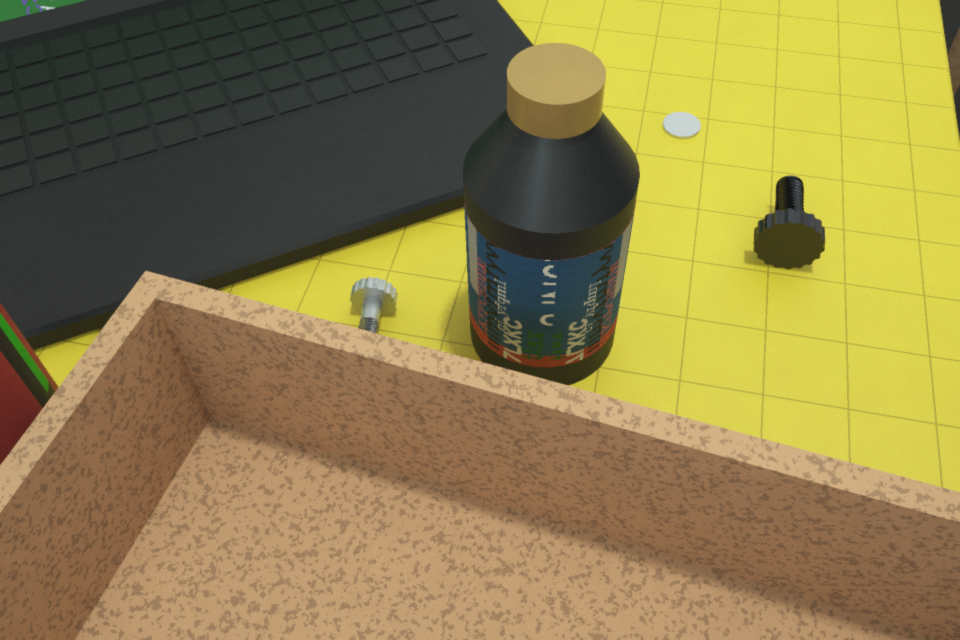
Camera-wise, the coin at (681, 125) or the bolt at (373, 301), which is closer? The bolt
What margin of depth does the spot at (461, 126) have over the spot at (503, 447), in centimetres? About 14.5 cm
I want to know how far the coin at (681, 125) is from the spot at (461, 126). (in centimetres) About 10.9 cm
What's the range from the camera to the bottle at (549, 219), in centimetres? About 28.8 cm
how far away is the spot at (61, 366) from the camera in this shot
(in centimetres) About 37.1 cm
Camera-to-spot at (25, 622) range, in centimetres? About 27.2 cm
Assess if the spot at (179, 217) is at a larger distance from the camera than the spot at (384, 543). Yes
